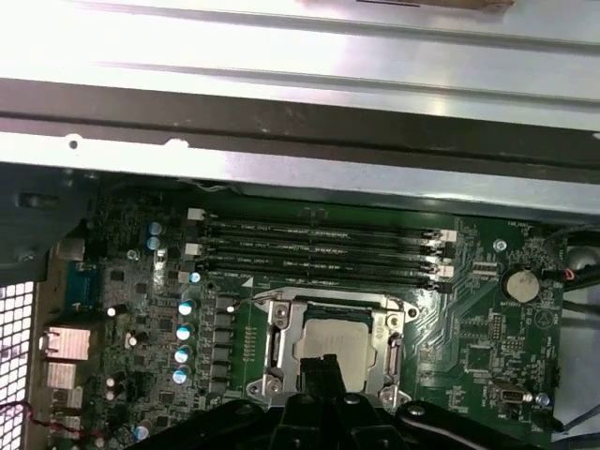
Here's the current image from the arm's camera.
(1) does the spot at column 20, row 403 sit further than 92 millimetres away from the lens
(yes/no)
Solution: Yes.
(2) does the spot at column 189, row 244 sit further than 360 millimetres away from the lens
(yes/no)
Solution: No.
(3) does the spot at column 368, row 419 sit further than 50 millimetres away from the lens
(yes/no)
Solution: Yes.
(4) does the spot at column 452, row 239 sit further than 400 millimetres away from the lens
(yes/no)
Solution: No.
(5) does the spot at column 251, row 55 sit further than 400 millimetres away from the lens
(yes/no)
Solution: No.
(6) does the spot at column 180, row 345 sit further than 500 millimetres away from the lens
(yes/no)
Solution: No.
